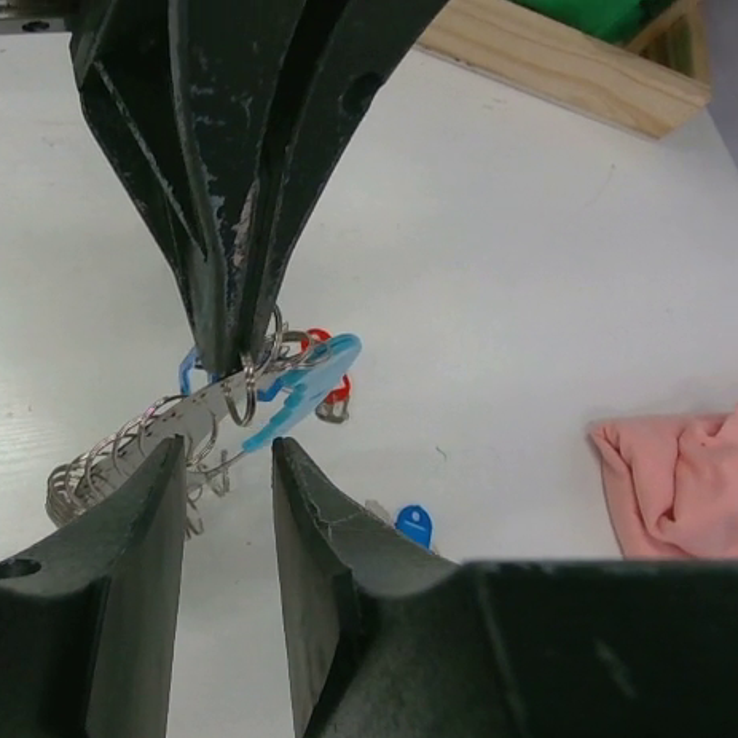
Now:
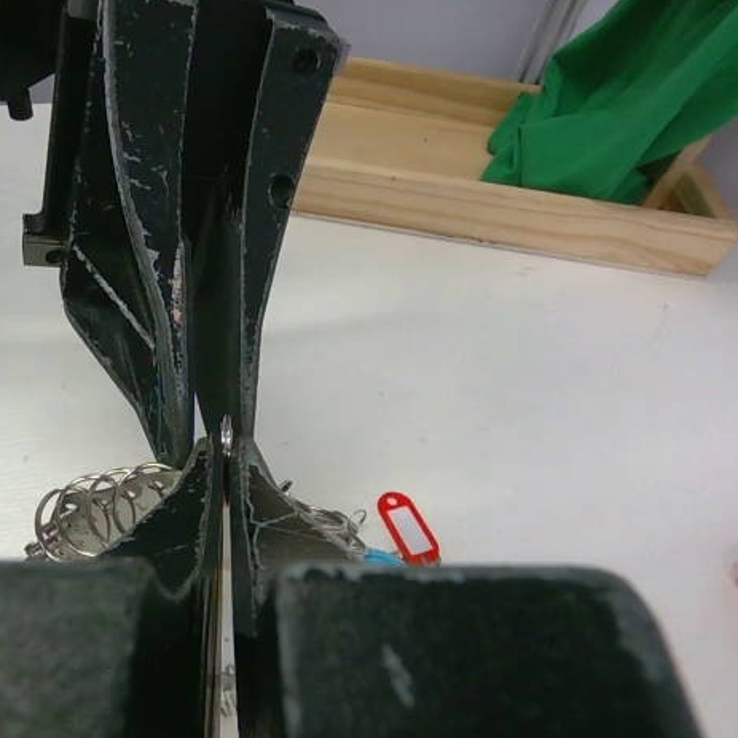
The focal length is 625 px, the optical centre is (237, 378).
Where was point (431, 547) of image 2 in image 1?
[343, 386]
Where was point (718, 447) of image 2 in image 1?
[613, 317]
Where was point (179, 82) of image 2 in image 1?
moved
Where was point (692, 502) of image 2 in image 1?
[576, 366]
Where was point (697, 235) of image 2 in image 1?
[669, 94]
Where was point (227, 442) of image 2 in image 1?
moved
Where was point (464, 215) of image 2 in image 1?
[448, 27]
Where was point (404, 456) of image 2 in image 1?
[335, 293]
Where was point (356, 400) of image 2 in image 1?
hidden
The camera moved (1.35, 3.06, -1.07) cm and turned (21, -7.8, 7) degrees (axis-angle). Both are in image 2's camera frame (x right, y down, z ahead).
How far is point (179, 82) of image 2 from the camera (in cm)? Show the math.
Same point in image 1: it moved, so can't triangulate
Depth by eye ≈ 14.9 cm
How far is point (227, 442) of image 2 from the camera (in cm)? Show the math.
Same point in image 1: it moved, so can't triangulate
Depth by eye ≈ 13.9 cm
